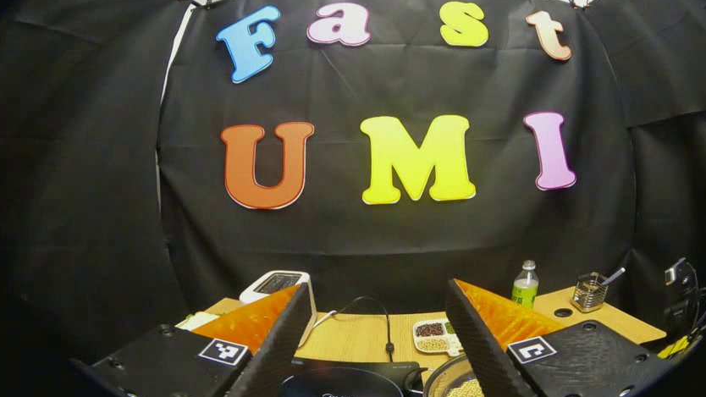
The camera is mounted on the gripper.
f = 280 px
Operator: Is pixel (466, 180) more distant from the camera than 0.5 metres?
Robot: Yes
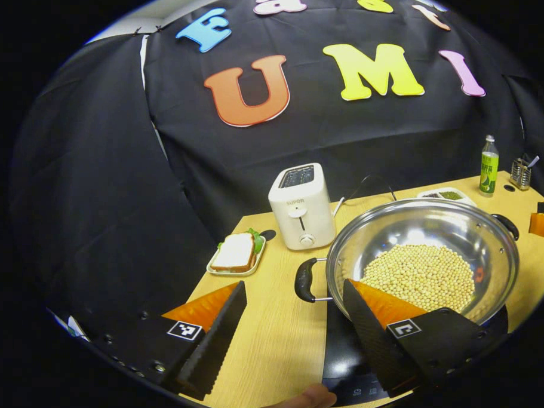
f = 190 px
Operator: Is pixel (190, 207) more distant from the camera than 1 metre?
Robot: No
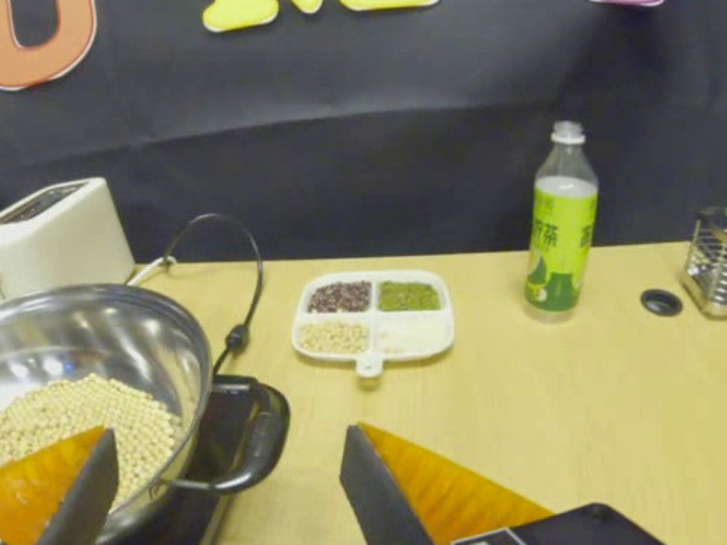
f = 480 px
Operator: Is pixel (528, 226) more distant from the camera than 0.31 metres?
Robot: Yes
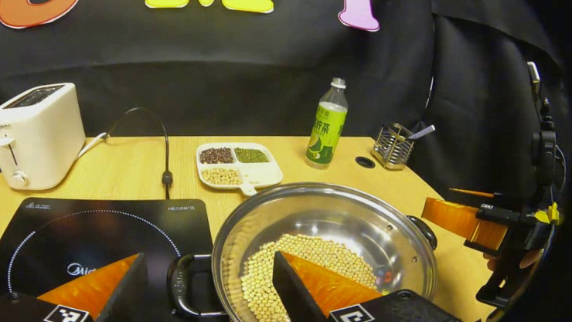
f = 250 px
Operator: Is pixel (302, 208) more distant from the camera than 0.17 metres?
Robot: Yes
